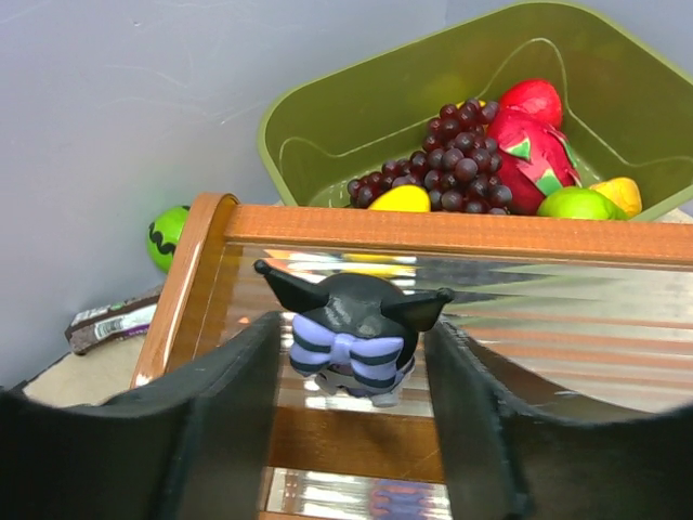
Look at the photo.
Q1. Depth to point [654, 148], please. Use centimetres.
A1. Around 43.1 cm

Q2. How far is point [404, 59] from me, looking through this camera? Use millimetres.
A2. Around 440 mm

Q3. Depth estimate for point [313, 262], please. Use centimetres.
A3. Around 17.9 cm

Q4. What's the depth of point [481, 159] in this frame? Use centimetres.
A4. Around 39.8 cm

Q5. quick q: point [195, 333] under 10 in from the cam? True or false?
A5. True

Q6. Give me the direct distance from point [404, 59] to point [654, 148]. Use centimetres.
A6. Around 27.3 cm

